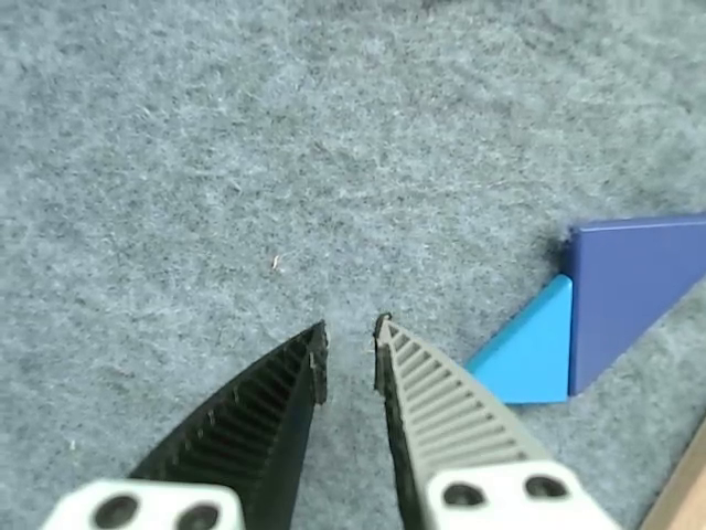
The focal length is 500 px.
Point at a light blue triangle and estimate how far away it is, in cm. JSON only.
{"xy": [528, 356], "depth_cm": 13.2}
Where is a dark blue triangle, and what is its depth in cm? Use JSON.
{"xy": [630, 275], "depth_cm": 12.7}
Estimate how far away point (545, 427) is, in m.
0.14
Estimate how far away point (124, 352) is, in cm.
14.3
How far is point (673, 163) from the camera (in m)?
0.13
